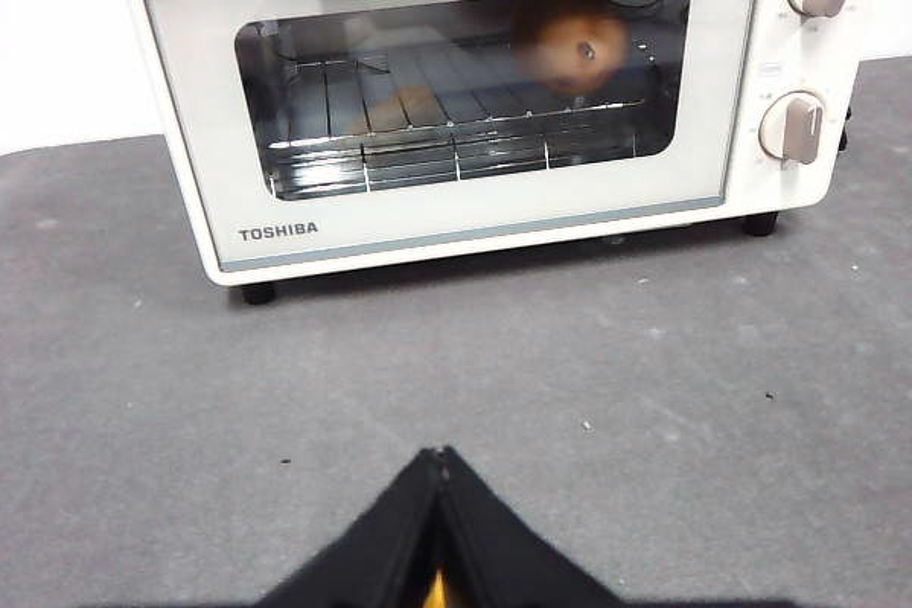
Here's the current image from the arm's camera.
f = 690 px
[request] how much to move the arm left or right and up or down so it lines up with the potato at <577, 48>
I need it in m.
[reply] 0.070 m to the right and 0.082 m up
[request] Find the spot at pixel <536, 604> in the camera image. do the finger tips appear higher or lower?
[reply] Higher
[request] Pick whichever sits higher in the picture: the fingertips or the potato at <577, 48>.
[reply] The potato at <577, 48>
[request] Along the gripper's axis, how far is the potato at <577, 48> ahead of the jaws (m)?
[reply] Around 0.270 m
